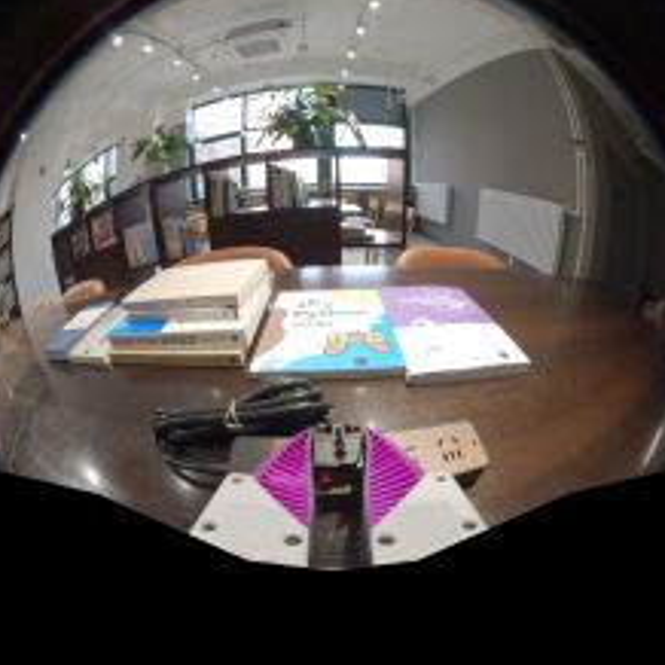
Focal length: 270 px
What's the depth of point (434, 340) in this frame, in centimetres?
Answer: 36.4 cm.
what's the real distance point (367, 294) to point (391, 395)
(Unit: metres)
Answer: 0.257 m.
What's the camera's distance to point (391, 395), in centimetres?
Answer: 30.0 cm.
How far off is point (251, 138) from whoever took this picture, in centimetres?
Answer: 463.3 cm.
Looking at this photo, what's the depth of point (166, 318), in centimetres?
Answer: 35.8 cm.
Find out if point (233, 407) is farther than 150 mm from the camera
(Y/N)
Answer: Y.
